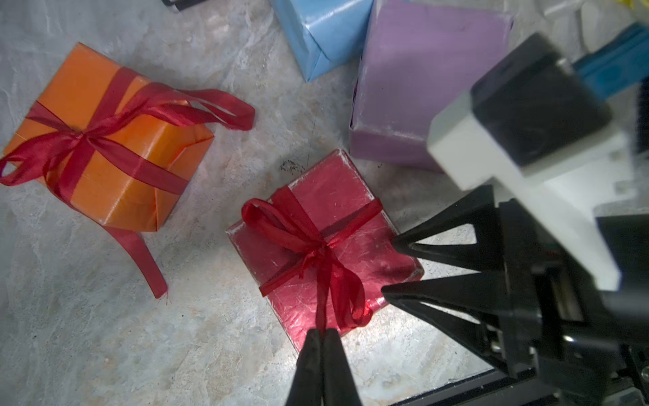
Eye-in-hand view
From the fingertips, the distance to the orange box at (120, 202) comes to 23 centimeters.
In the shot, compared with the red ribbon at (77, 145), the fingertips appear lower.
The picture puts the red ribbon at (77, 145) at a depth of 22 centimeters.
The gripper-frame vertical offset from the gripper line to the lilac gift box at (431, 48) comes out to 12 centimeters up.
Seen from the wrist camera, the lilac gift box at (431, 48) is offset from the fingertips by 11 centimeters to the right.
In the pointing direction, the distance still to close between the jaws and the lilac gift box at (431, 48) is 19 centimeters.
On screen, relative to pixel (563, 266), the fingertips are lower.
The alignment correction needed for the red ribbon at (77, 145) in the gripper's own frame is 23 centimeters to the left and 4 centimeters up.
